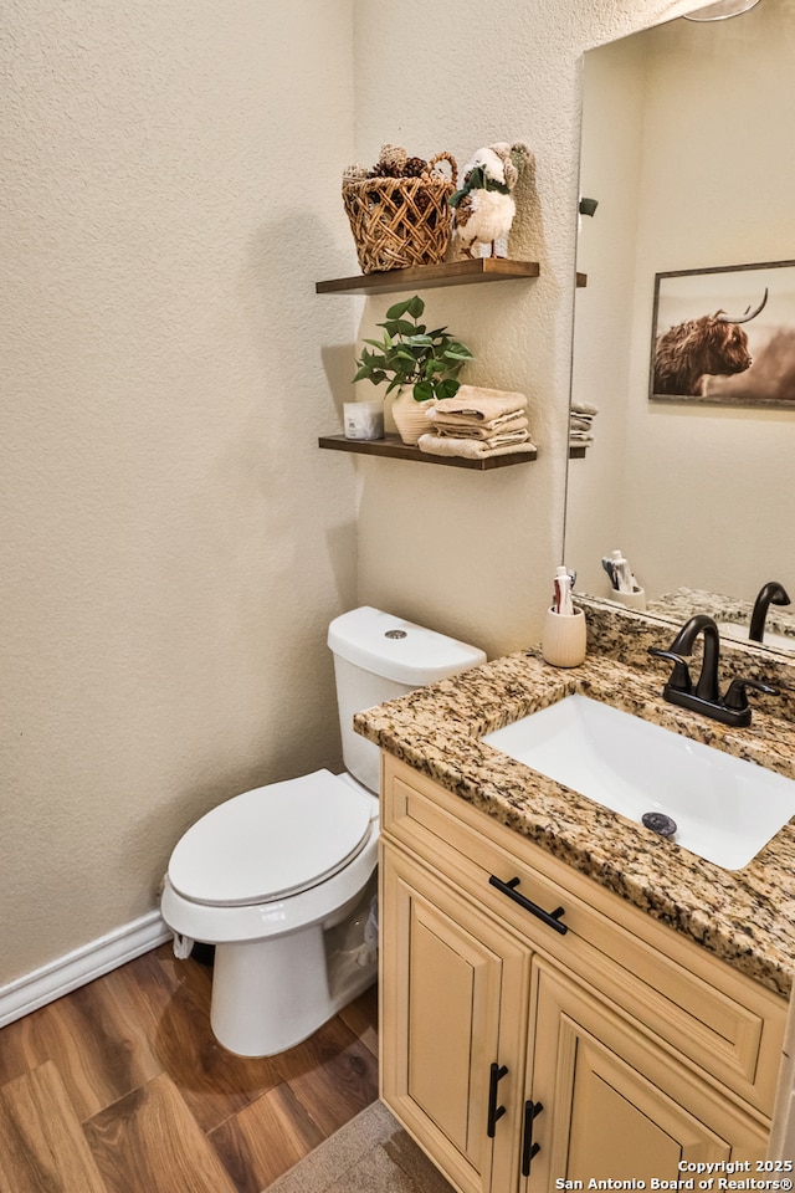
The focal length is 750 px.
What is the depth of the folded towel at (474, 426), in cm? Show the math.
Endpoints: (431, 430), (528, 422)
Real span: about 19.2 cm
Span in the image = sqrt((528 - 431)^2 + (430 - 422)^2) = 97 px
Distance from the camera = focal length * real span / span in the image = 750 * 19.2 / 97 = 148.5 cm
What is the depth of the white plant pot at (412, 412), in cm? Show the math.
Endpoints: (410, 386), (410, 445)
Real span: about 12.8 cm
Span in the image = 445 - 386 = 59 px
Distance from the camera = focal length * real span / span in the image = 750 * 12.8 / 59 = 162.7 cm
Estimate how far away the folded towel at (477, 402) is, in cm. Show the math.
Endpoints: (430, 408), (527, 406)
Real span: about 19.2 cm
Span in the image = sqrt((527 - 430)^2 + (408 - 406)^2) = 97 px
Distance from the camera = focal length * real span / span in the image = 750 * 19.2 / 97 = 148.5 cm
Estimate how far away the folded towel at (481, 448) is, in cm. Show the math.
Endpoints: (418, 442), (536, 451)
Real span: about 23.2 cm
Span in the image = sqrt((536 - 418)^2 + (451 - 442)^2) = 118 px
Distance from the camera = focal length * real span / span in the image = 750 * 23.2 / 118 = 147.5 cm
